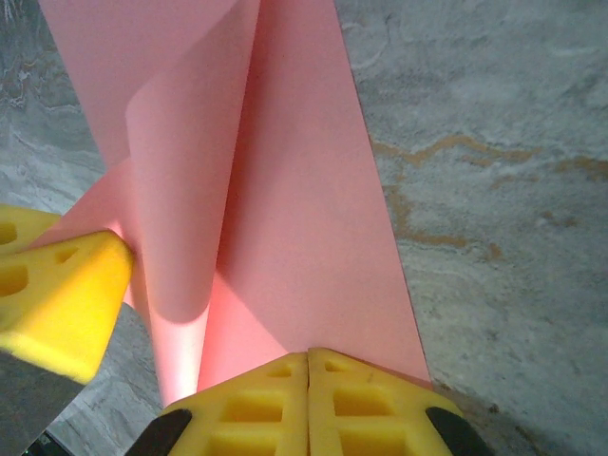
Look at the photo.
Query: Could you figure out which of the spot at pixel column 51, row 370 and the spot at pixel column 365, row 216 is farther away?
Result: I'd go with the spot at pixel column 51, row 370.
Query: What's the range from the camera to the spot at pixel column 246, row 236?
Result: Somewhere near 9.2 cm.
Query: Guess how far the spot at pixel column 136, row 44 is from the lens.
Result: Around 9.8 cm.
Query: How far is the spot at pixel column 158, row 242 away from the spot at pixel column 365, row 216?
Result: Roughly 5.1 cm in a straight line.
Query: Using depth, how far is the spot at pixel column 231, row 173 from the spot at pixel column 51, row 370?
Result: That's roughly 6.8 cm.
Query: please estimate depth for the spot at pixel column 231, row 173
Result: That's 8.8 cm.
